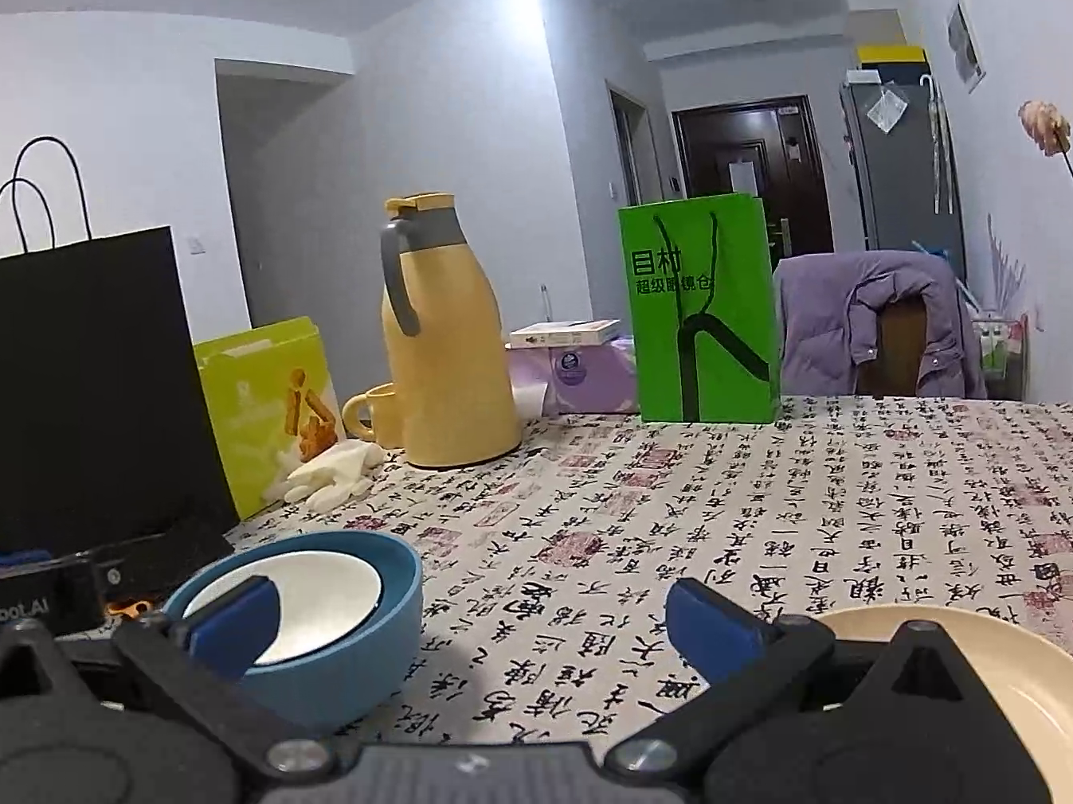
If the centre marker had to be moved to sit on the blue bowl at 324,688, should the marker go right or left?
left

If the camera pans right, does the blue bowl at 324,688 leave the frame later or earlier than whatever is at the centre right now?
earlier

